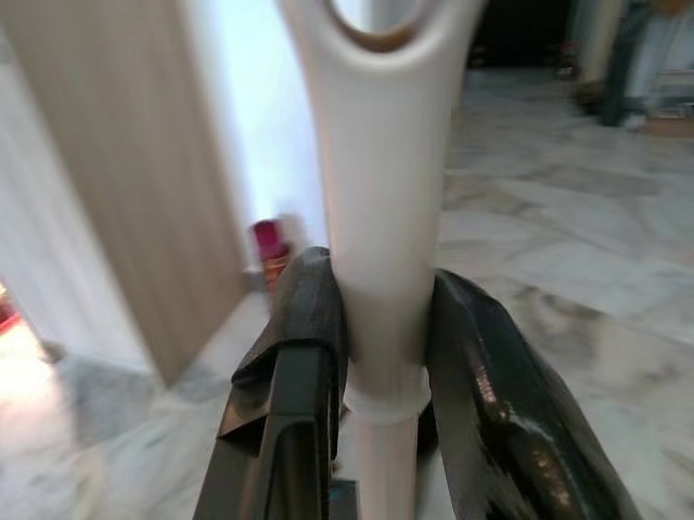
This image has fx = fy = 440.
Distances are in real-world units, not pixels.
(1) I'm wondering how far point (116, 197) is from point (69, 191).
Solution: It comes to 9.3 cm.
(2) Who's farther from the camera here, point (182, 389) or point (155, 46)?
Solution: Point (182, 389).
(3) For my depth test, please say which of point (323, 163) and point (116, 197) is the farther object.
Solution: point (116, 197)
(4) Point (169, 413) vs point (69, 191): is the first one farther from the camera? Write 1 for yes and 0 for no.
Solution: 1
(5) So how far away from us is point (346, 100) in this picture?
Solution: 6.4 cm from the camera.
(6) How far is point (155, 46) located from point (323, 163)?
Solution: Looks like 108.4 cm.
